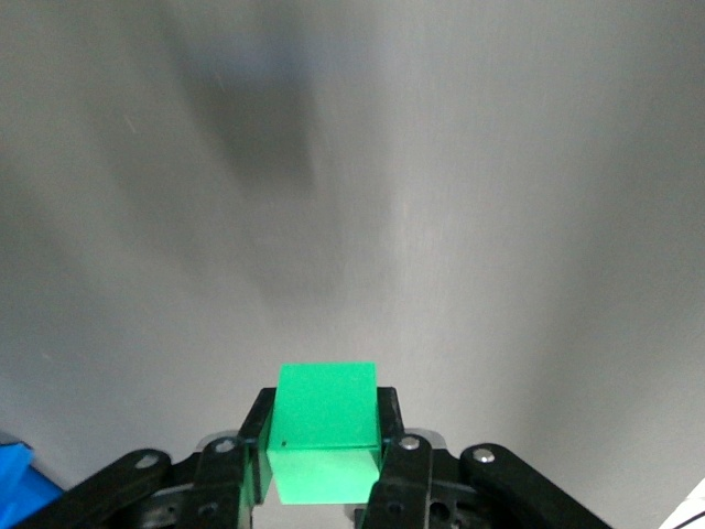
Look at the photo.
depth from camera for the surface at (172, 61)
17.8 centimetres
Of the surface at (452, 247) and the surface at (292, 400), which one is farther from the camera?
the surface at (452, 247)
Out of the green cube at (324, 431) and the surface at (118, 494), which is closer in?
the surface at (118, 494)
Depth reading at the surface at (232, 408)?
32.4 centimetres
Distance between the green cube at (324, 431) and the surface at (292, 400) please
1.7 centimetres
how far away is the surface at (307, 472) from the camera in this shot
13.3 centimetres
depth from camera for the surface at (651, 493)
44.2 centimetres
